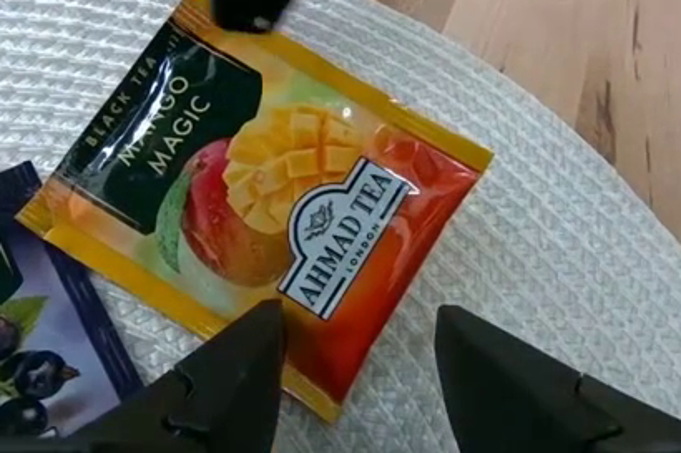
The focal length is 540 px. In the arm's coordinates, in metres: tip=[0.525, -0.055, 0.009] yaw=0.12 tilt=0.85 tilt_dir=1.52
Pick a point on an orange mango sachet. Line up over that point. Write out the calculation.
Orange mango sachet: at (284, 218)
Spot straight below the gripper: (369, 332)
Error right in the picture: about -0.020 m
Error up in the picture: about 0.018 m
Picture right, in the arm's axes = (cos(yaw), sin(yaw)) = (cos(0.12), sin(0.12)) = (0.993, 0.120)
Picture up, in the arm's axes = (-sin(yaw), cos(yaw)) = (-0.120, 0.993)
Move = error right * picture right + error up * picture up = -0.020 * (0.993, 0.120) + 0.018 * (-0.120, 0.993) = (-0.022, 0.015) m
New position = tip + move = (0.525, -0.055) + (-0.022, 0.015) = (0.503, -0.040) m
Distance to move = sqrt((-0.022)^2 + 0.015^2) = 0.027 m
Lined up before the move (within 0.02 m)? 0.027 >= 0.02, so no
